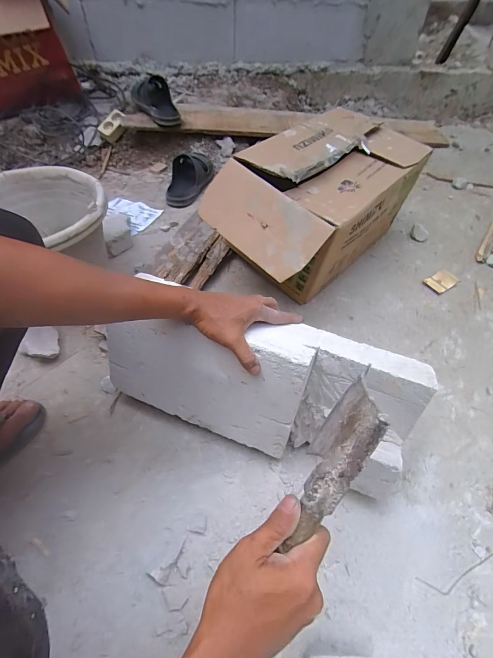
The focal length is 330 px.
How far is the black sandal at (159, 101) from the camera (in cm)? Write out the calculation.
Edge pixels: (147, 75), (168, 127)
Real span ≈ 19.3 cm
Span in pixels = sqrt((168 - 147)^2 + (127 - 75)^2) = 56 px
Depth = focal length * real span / span in pixels = 330 * 19.3 / 56 = 113.7 cm
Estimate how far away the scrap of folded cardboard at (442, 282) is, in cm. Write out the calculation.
Edge pixels: (429, 289), (453, 275)
Real span ≈ 7.1 cm
Span in pixels = sqrt((453 - 429)^2 + (289 - 275)^2) = 28 px
Depth = focal length * real span / span in pixels = 330 * 7.1 / 28 = 83.7 cm
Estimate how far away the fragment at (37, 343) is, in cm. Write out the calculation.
Edge pixels: (19, 348), (60, 348)
Real span ≈ 8.1 cm
Span in pixels = 60 - 19 = 41 px
Depth = focal length * real span / span in pixels = 330 * 8.1 / 41 = 65.2 cm
